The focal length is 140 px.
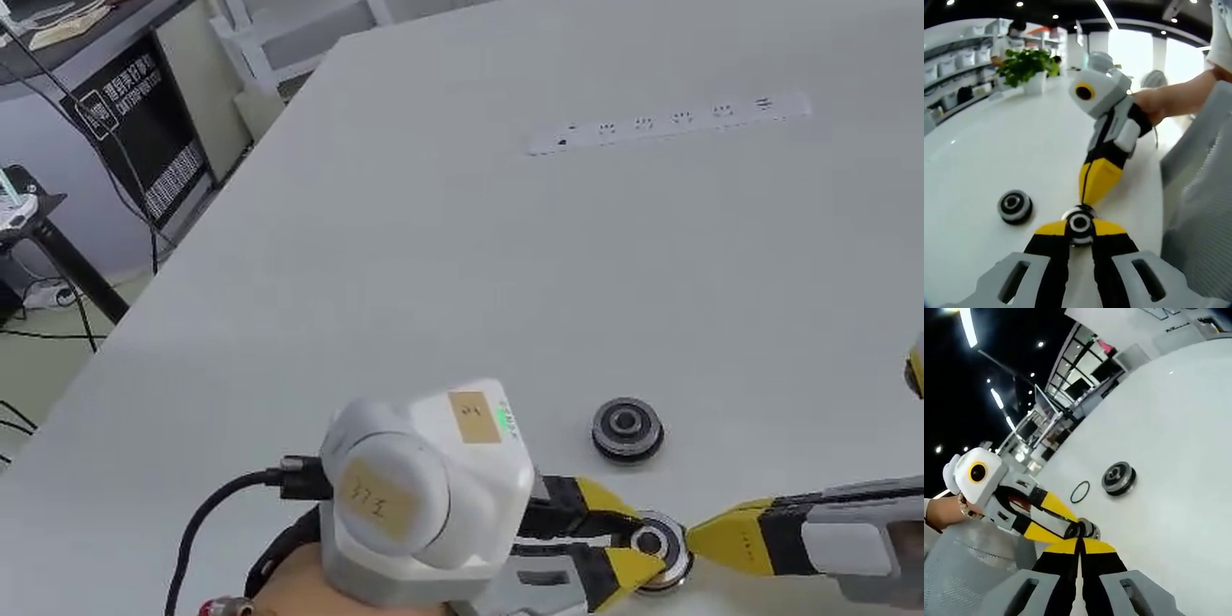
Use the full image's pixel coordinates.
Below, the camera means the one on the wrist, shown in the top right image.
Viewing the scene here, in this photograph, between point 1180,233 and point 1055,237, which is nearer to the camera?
point 1055,237

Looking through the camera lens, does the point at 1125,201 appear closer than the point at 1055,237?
No

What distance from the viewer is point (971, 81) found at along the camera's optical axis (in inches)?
69.07

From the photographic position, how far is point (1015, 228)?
5.06 inches

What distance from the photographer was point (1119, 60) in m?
3.847

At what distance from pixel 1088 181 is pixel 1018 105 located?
1.804 ft

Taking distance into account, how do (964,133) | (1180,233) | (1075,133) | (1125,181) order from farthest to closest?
(964,133)
(1075,133)
(1125,181)
(1180,233)

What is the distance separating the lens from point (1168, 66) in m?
3.233

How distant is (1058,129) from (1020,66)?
0.526 m

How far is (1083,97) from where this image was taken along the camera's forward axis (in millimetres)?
173

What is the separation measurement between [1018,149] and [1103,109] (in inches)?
7.10

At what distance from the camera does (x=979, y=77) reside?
186.8 centimetres

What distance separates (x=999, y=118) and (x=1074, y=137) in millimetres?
319

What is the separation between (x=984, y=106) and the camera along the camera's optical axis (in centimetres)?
67.2

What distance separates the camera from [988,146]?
277 mm

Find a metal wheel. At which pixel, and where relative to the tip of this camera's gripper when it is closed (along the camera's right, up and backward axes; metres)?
(1079, 224), offset (-0.001, -0.007, -0.004)

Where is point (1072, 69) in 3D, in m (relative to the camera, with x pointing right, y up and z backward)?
(-0.082, 1.336, -1.842)

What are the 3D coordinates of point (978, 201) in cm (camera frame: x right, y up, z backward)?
(-14.7, -6.9, -15.4)
